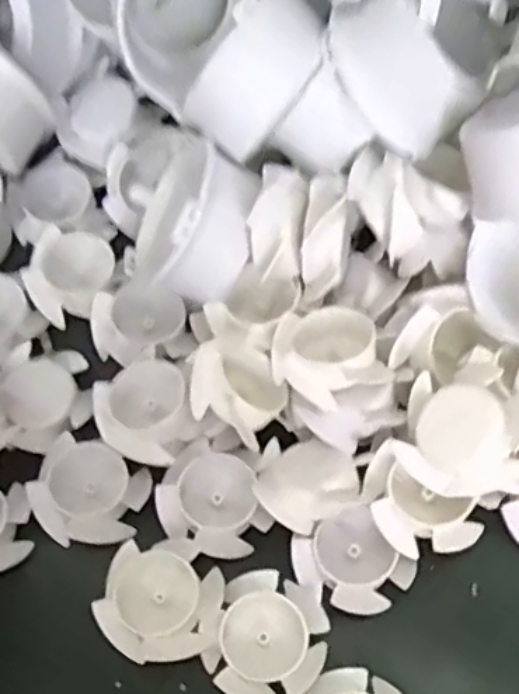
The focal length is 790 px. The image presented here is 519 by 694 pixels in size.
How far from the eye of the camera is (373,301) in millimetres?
283

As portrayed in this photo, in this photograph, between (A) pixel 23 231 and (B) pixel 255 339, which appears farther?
(A) pixel 23 231

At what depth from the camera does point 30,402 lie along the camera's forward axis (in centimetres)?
27.6

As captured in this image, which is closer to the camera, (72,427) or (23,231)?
(72,427)

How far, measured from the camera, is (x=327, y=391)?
0.261 m

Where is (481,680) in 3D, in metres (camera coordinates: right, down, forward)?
(0.076, 0.113, 0.257)

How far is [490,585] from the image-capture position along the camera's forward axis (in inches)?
10.33

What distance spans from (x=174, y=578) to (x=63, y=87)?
194 millimetres

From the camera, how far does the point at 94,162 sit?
0.345 meters

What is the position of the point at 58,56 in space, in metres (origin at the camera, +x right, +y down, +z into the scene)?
(-0.076, -0.105, 0.316)

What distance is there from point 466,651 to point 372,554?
4.6 cm

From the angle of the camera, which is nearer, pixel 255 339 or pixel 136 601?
pixel 136 601

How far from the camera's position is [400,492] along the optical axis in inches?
10.70

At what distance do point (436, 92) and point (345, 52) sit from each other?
30 mm

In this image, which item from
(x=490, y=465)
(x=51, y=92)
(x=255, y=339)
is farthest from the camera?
(x=51, y=92)

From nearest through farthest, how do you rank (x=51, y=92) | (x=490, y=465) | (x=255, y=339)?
(x=490, y=465) → (x=255, y=339) → (x=51, y=92)

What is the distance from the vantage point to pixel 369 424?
0.868ft

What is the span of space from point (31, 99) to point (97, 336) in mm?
92

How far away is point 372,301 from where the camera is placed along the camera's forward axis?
282mm

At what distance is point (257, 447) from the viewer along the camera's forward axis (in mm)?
269

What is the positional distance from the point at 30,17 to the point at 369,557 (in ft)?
0.737

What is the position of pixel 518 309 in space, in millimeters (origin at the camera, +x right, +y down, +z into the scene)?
(89, -11, 283)

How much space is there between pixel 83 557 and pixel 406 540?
0.110 m
